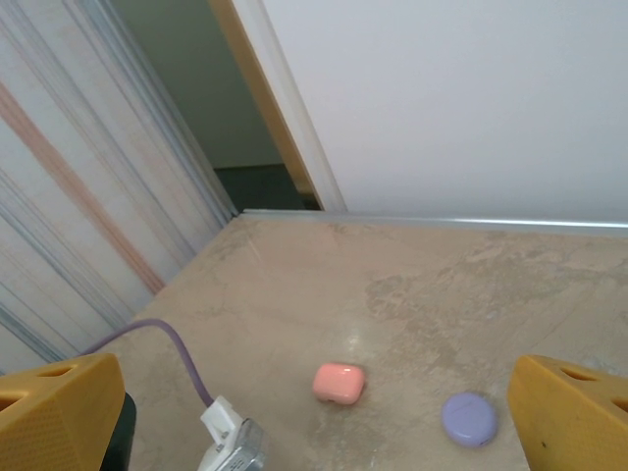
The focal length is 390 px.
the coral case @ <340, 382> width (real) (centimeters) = 6
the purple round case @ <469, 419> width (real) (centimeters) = 5
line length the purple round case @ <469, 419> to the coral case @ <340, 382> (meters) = 0.14
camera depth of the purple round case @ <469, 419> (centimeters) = 36
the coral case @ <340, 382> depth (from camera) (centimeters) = 44
